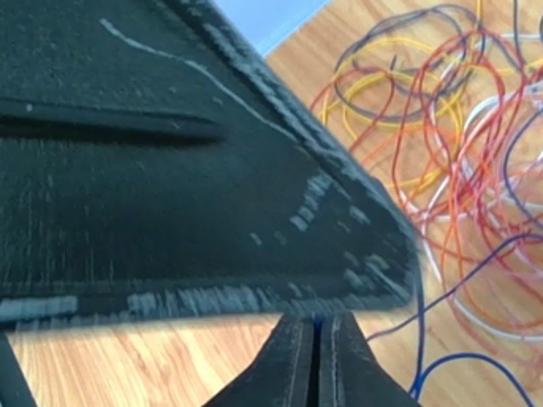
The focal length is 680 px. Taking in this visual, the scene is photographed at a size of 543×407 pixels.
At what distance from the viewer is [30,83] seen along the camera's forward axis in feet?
0.267

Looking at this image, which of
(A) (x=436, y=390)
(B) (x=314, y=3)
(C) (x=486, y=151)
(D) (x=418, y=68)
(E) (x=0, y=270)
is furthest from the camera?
(B) (x=314, y=3)

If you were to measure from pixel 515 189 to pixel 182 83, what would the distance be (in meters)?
0.374

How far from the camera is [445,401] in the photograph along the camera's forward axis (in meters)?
0.384

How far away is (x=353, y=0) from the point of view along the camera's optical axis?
1.791 feet

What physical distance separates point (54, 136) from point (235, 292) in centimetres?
2.8

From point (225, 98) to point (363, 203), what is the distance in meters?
0.023

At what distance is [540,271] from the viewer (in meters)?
0.393

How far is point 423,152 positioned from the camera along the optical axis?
0.460 metres

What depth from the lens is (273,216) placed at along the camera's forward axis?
9.0 centimetres

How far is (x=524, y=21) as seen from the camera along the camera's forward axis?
47.4 cm

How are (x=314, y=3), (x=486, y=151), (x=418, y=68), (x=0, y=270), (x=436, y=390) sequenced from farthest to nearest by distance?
(x=314, y=3), (x=418, y=68), (x=486, y=151), (x=436, y=390), (x=0, y=270)

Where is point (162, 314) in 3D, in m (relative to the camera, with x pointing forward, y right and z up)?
(0.081, -0.013, -0.013)

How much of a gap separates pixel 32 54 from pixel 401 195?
1.272 ft

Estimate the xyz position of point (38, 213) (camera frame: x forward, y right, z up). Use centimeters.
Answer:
(8.1, -2.7, -0.1)

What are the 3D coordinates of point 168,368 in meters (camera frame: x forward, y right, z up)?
(0.468, -0.070, -0.114)

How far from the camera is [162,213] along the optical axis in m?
0.085

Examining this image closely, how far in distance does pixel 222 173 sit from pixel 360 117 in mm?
416

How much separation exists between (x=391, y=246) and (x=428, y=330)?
1.079 ft

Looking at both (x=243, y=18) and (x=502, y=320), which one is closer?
(x=502, y=320)

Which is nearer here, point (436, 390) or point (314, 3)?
point (436, 390)

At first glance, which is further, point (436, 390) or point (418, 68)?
point (418, 68)

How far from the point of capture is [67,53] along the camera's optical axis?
0.083 m
